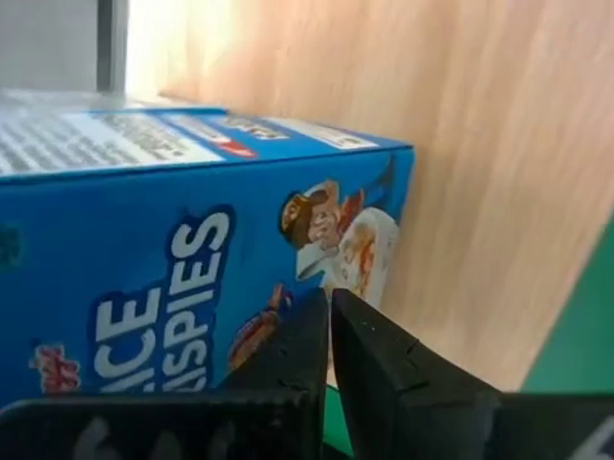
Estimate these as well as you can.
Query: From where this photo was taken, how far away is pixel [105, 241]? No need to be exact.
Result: Approx. 6cm
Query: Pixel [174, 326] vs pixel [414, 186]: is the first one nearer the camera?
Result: Yes
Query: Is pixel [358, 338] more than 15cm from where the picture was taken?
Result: No
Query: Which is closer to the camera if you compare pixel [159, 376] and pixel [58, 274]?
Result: Pixel [58, 274]
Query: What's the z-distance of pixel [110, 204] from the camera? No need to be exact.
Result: Approx. 6cm
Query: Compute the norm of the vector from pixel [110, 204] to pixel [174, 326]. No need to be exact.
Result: Approx. 3cm
